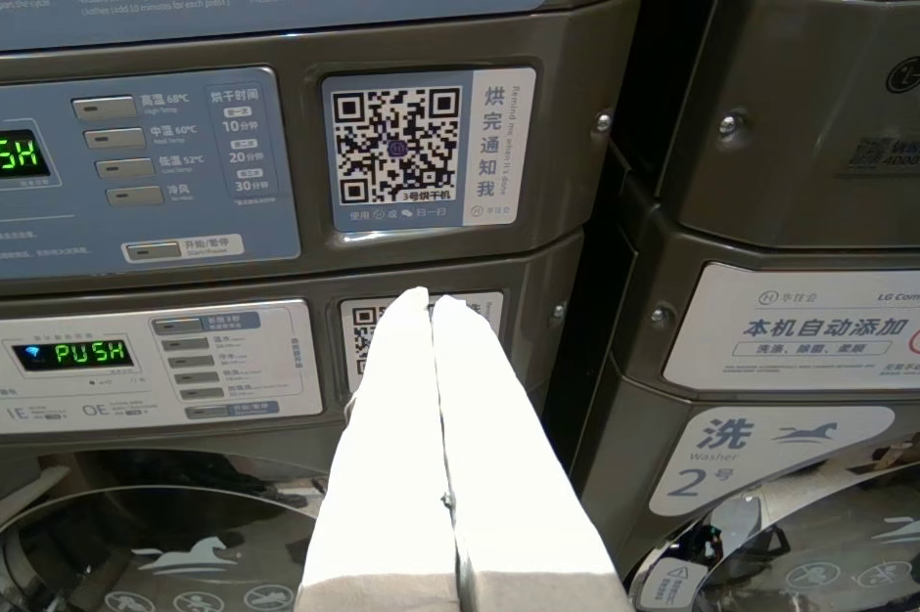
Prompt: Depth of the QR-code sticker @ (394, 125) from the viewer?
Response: Its depth is about 308 millimetres.

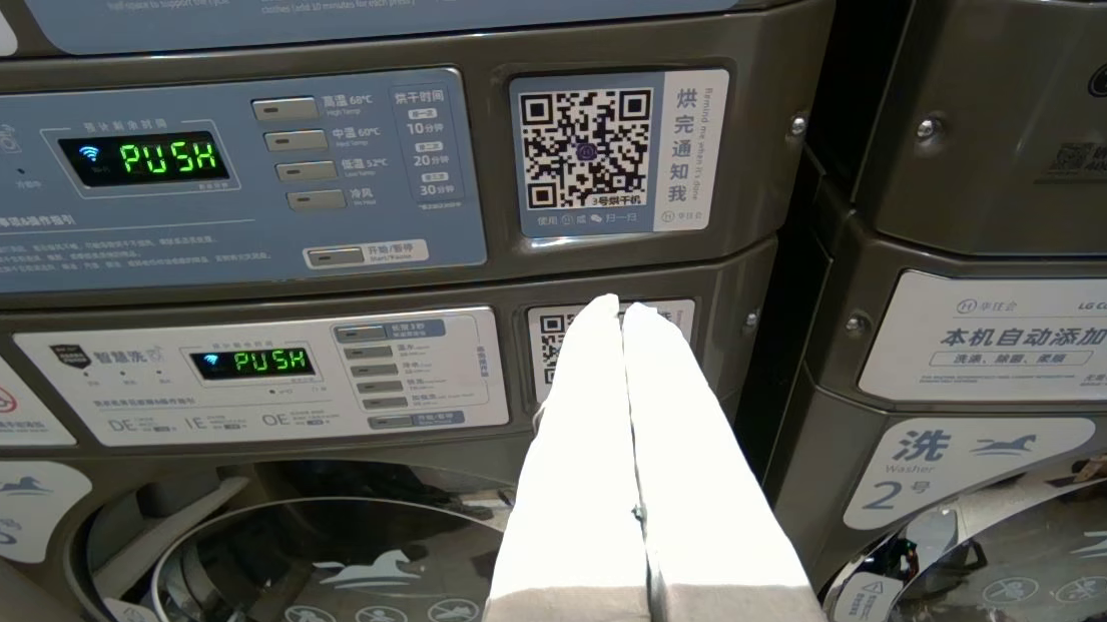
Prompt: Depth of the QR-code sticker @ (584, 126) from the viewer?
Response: Its depth is about 305 millimetres.

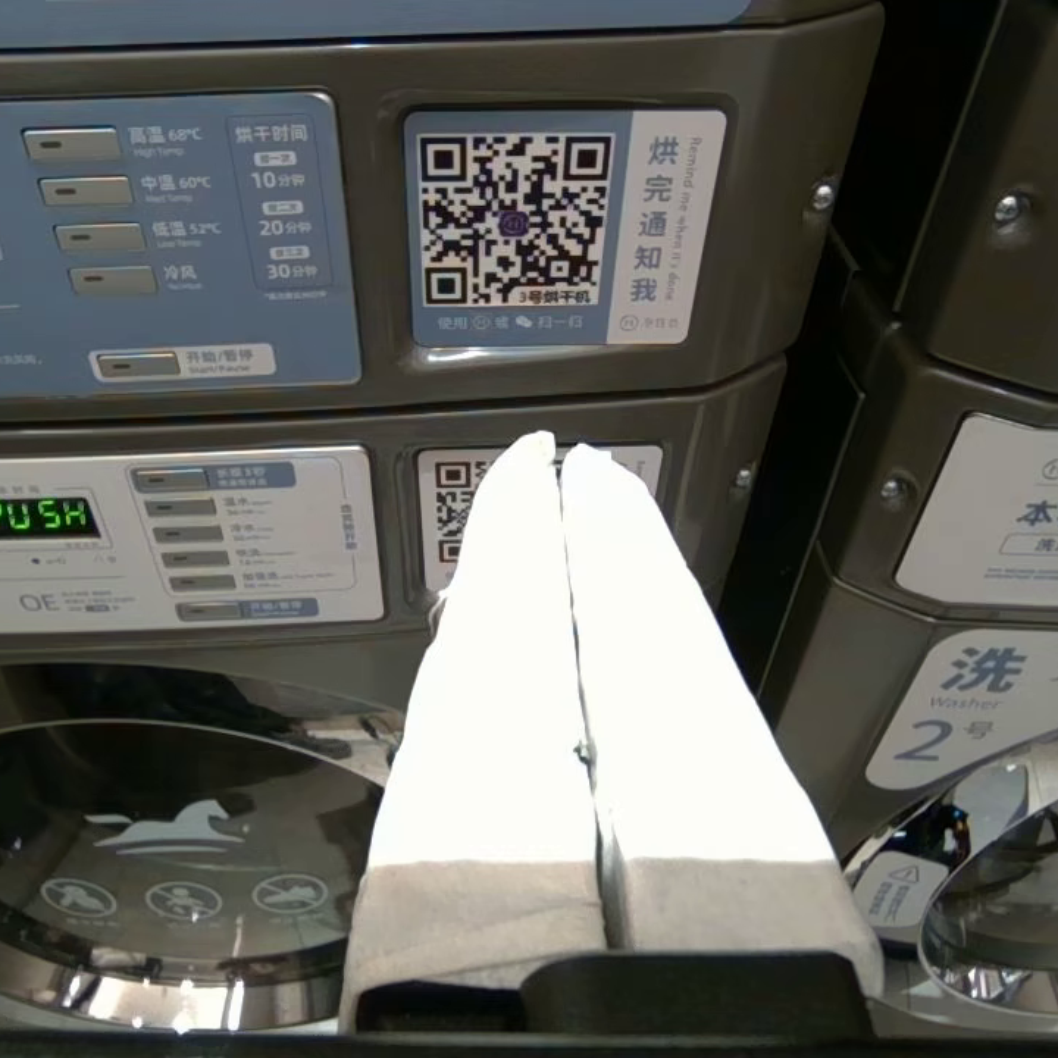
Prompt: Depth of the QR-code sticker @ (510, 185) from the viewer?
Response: Its depth is about 305 millimetres.

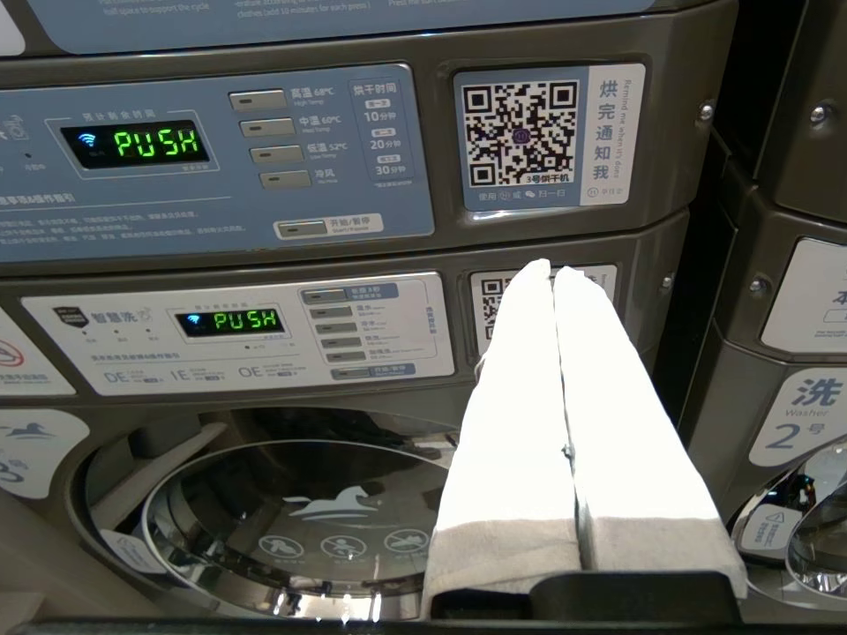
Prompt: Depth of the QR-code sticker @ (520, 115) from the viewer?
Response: Its depth is about 309 millimetres.

